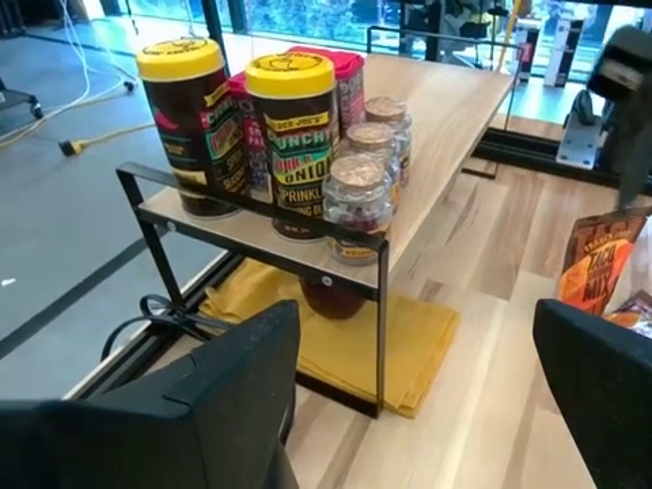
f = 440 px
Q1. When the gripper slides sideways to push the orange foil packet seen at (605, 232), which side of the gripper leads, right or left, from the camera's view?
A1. Right.

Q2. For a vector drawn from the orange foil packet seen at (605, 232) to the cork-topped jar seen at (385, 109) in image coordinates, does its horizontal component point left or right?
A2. Left.

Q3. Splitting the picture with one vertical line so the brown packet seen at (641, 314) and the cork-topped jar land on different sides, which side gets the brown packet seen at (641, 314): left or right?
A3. Right.

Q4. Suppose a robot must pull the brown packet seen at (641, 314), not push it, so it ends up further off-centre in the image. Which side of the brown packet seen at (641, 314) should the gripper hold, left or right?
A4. Right.

